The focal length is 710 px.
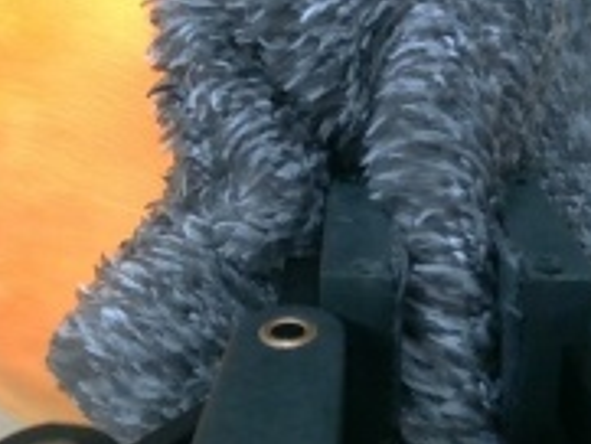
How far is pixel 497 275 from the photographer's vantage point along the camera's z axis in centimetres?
8.1

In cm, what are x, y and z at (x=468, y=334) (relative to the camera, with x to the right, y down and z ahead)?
(1.9, 1.3, 7.9)

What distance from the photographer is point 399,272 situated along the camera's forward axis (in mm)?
78

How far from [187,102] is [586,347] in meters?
0.056

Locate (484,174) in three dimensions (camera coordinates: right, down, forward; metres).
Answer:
(0.023, -0.006, 0.085)

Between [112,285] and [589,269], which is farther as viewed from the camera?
[112,285]

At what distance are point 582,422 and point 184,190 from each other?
0.056m

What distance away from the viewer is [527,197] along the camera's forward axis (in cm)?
8.9

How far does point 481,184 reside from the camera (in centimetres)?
8.4

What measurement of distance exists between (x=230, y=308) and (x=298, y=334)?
0.072ft

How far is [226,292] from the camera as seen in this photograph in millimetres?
92

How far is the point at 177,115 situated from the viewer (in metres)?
0.093

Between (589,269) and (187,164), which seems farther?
(187,164)

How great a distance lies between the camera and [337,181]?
0.092 meters

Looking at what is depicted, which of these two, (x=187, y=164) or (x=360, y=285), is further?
(x=187, y=164)

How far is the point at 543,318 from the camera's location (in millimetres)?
73

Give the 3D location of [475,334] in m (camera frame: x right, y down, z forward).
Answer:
(0.020, 0.013, 0.079)

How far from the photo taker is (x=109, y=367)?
3.78 inches

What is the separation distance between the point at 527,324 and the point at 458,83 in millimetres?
30

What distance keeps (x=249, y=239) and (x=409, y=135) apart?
2.4cm
